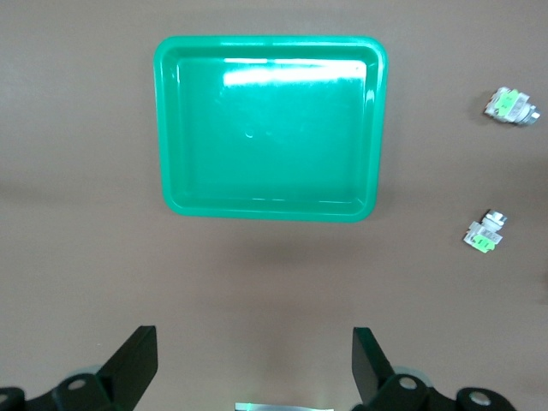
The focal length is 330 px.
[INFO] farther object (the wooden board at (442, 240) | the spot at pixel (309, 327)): No wooden board in view
[INFO] pixel of the tray: (270, 129)
